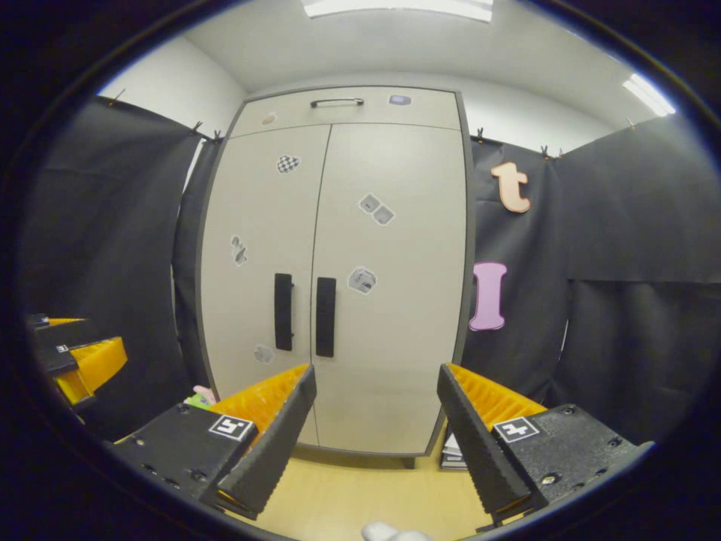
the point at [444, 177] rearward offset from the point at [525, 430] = 31.7 cm
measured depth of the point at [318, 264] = 39.6 cm
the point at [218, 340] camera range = 42.2 cm
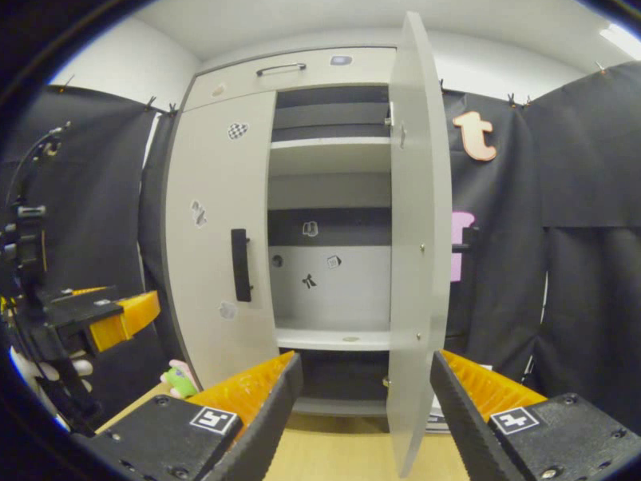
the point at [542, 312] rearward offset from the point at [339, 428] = 28.2 cm
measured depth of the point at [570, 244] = 67.3 cm
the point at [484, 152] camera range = 88.6 cm
